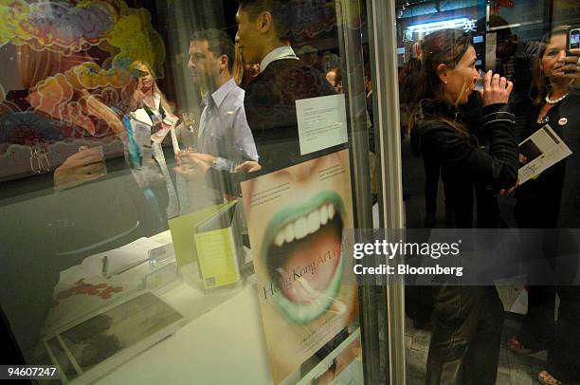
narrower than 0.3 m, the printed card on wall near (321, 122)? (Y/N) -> Y
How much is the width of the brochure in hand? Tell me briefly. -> About 0.13 m across.
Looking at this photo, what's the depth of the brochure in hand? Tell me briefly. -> I'd estimate 1.47 m.
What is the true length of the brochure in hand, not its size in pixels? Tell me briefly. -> Roughly 0.21 m.
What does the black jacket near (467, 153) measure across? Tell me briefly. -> Maybe 0.38 m.
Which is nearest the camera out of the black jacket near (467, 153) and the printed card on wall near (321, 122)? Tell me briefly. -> Closer: the printed card on wall
